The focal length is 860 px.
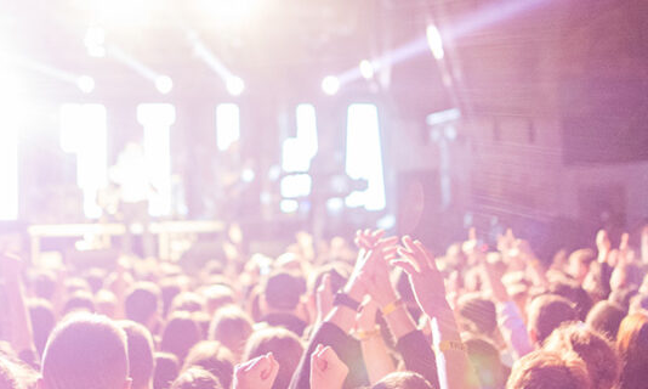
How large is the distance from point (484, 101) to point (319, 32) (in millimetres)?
4284

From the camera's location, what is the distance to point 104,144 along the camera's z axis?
818 inches

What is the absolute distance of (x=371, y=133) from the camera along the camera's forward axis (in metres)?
22.4

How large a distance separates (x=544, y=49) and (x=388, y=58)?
3820 millimetres

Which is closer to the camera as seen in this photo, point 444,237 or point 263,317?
point 263,317

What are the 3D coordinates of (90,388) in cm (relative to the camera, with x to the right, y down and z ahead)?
(-54, 45, 199)

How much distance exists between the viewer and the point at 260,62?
63.0 ft

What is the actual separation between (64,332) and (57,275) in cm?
490

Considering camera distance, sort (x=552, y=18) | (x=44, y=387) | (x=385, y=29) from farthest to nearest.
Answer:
(x=385, y=29), (x=552, y=18), (x=44, y=387)

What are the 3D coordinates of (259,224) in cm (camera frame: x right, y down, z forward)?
(-124, 56, 1637)

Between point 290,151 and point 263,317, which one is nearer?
point 263,317

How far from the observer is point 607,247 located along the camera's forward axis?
6369mm

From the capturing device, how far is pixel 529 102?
46.8 ft

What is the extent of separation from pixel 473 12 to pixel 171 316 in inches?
408

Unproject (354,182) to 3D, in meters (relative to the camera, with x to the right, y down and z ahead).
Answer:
(0.54, -0.20, 15.14)

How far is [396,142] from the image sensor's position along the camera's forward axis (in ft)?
68.7

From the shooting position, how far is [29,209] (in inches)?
749

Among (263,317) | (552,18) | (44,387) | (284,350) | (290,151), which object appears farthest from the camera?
(290,151)

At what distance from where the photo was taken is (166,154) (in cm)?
2127

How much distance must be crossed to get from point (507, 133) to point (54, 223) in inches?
358

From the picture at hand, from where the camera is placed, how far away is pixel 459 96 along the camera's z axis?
15.7 meters

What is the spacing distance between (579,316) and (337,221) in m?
12.7

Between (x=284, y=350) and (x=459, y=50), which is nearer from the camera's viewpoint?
(x=284, y=350)
